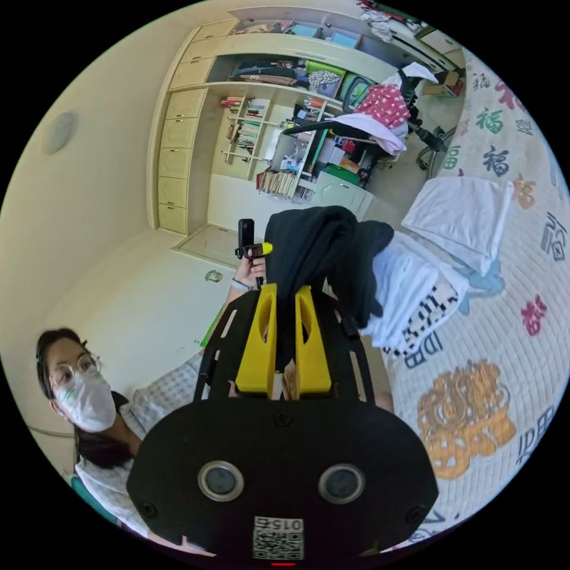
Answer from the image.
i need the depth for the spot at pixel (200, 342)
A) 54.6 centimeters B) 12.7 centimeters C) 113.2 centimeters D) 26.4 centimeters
C
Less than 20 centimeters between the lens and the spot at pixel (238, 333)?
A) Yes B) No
A
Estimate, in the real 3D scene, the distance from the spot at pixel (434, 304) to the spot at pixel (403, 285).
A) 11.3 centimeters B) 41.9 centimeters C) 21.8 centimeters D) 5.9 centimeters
D
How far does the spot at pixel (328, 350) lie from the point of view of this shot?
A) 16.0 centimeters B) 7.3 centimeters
B
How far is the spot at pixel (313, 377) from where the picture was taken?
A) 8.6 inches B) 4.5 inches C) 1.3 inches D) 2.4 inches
D
